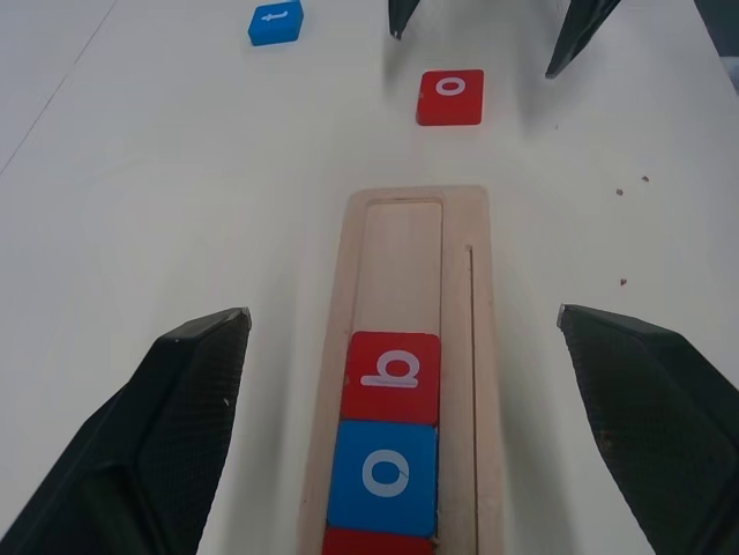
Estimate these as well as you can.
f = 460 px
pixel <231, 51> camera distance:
11.4 in
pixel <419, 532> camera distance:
4.0 in
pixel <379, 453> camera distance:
4.4 in
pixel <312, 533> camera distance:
4.3 in
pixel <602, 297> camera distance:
5.9 in
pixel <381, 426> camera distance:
4.5 in
